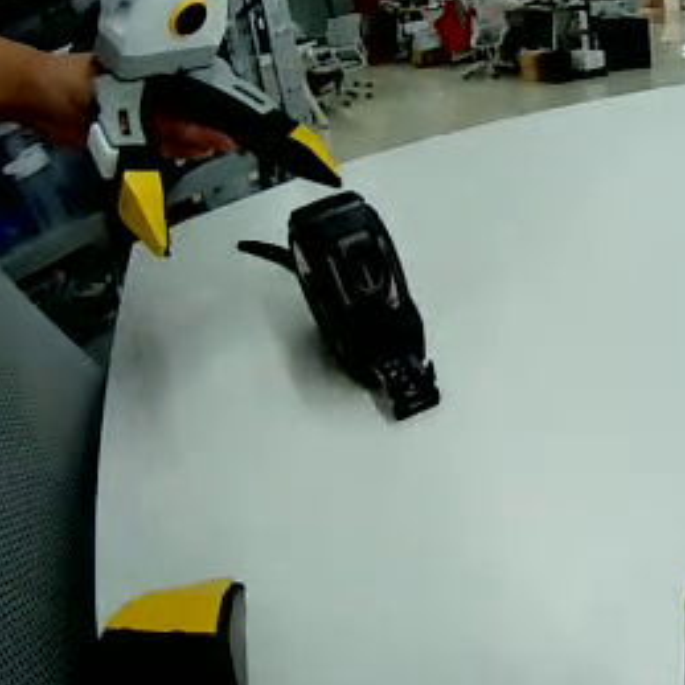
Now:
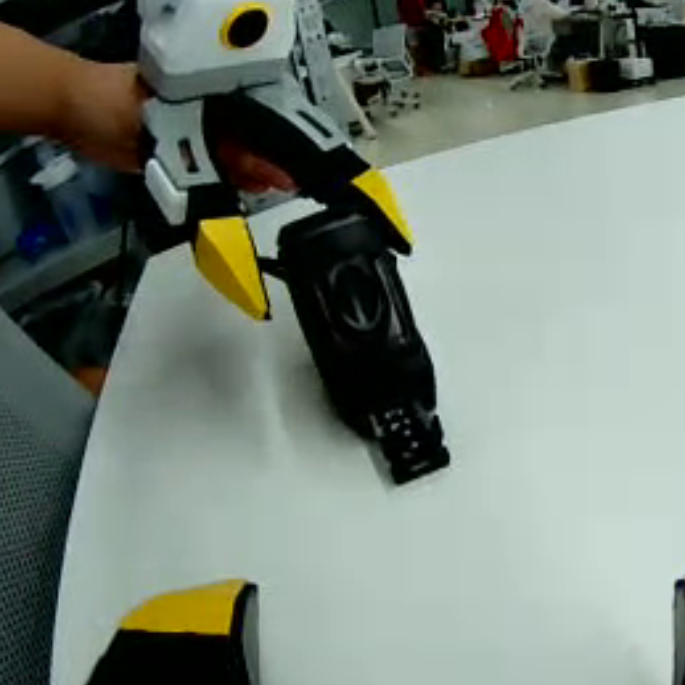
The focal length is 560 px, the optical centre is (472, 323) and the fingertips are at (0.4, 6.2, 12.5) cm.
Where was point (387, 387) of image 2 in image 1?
[384, 343]
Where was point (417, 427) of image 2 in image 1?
[413, 373]
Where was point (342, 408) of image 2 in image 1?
[345, 361]
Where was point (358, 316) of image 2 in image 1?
[367, 282]
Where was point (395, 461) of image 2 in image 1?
[397, 399]
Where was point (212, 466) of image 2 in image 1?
[231, 420]
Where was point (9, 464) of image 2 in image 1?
[37, 430]
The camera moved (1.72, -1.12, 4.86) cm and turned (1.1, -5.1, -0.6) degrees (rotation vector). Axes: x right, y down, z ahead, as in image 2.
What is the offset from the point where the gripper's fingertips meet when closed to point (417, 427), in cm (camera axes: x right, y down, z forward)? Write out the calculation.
Same point in image 1: (413, 373)
Lens distortion: small
Without the rotation = (413, 373) rotated by (-1.1, 5.1, 0.6) degrees = (462, 383)
Parallax in x = 462 - 417 = 45 px
Pixels from centre = 462 - 472 = -10 px
Depth = (focal length · move right - pixels from centre · move ahead) / parallax = (560 · 1.72 - (-10) · 4.86) / 45 = (963.2 - (-48.6)) / 45 = 1011.8 / 45 = 22.5 cm
Right of the camera = (x - centre x) · depth / focal length = (417 - 472) · 22.5 / 560 = -2.2 cm
Down from the camera = (y - centre y) · depth / focal length = (427 - 323) · 22.5 / 560 = 4.2 cm
From the fingertips = (right, down, depth) - fingertips = (-2.2, 4.2, 22.5) - (0.4, 6.2, 12.5) = (-2.6, -2.0, 10.0) cm
Between the fingers? no
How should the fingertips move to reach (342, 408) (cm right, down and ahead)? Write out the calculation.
Same point in image 1: (345, 361)
Lens distortion: small
Without the rotation = (345, 361) rotated by (-1.1, 5.1, 0.6) degrees = (396, 370)
Parallax in x = 396 - 342 = 54 px
Pixels from centre = 396 - 472 = -76 px
Depth = (focal length · move right - pixels from centre · move ahead) / parallax = (560 · 1.72 - (-76) · 4.86) / 54 = (963.2 - (-369.36)) / 54 = 1332.56 / 54 = 24.7 cm
Right of the camera = (x - centre x) · depth / focal length = (342 - 472) · 24.7 / 560 = -5.7 cm
Down from the camera = (y - centre y) · depth / focal length = (408 - 323) · 24.7 / 560 = 3.7 cm
From the fingertips = (right, down, depth) - fingertips = (-5.7, 3.7, 24.7) - (0.4, 6.2, 12.5) = (-6.1, -2.5, 12.2) cm
Between the fingers? no
